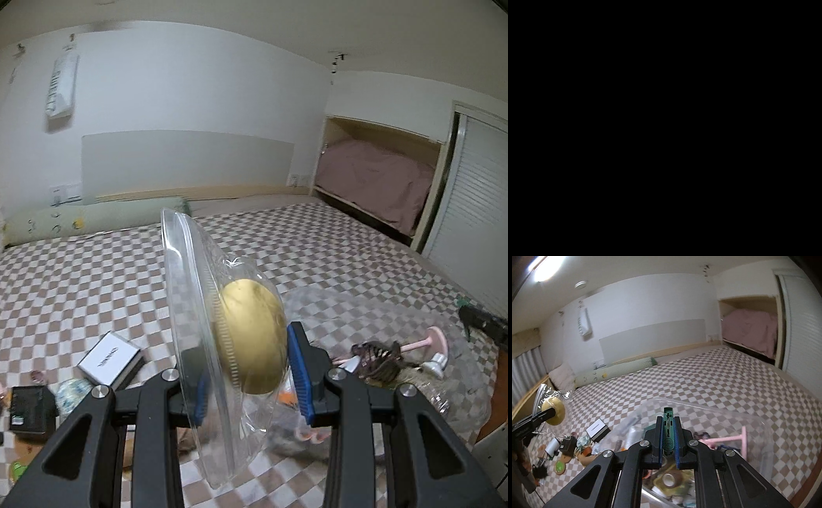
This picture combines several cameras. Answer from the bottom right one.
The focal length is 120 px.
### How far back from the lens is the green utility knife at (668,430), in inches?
4.1 in from the camera.

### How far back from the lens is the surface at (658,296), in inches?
36.8 in from the camera.

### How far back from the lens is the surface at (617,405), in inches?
28.6 in from the camera.

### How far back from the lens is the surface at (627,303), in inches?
35.6 in from the camera.

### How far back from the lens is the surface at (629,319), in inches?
39.2 in from the camera.

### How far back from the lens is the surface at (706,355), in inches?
44.6 in from the camera.

